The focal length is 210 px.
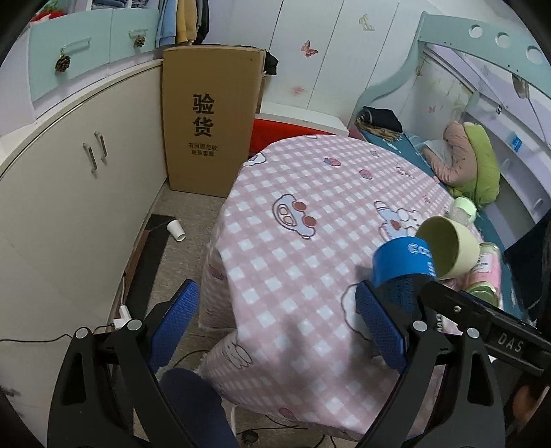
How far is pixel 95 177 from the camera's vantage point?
0.480m

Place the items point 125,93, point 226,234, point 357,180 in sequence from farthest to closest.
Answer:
point 125,93 → point 357,180 → point 226,234

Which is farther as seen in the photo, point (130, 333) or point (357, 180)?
point (357, 180)

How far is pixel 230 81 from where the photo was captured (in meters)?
0.746

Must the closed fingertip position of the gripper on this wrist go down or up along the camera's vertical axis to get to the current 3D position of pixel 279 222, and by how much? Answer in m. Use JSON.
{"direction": "up", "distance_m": 0.037}

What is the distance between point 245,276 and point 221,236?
0.054 m

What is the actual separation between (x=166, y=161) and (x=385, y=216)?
3.772 ft

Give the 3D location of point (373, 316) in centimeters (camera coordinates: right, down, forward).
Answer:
(4.7, 4.4, 8.8)

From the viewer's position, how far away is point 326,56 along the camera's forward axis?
1.172m

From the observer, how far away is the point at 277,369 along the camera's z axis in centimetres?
13.9

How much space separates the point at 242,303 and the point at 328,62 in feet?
5.562

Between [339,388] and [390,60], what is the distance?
6.324ft

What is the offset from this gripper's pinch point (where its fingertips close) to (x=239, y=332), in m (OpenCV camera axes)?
(-0.029, 0.053, 0.025)

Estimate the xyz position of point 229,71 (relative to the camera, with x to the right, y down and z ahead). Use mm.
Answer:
(-194, -637, 707)

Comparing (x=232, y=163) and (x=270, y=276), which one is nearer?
(x=270, y=276)

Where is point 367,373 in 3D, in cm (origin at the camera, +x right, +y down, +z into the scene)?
(8.2, 13.2, 14.2)

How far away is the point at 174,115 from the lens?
0.853m

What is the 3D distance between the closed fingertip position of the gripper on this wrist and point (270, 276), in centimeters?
6.4

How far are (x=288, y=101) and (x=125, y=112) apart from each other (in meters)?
1.252

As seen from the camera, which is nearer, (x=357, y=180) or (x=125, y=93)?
(x=357, y=180)

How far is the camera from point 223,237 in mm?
213

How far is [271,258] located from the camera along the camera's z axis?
0.206 meters

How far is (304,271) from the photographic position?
8.01 inches

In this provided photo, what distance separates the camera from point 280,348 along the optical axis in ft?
0.491

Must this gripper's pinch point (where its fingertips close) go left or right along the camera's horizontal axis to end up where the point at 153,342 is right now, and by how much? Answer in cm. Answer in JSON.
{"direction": "left", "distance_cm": 4.6}

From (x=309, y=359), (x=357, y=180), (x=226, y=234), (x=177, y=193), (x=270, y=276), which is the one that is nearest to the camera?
(x=309, y=359)

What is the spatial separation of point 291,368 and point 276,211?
170 millimetres
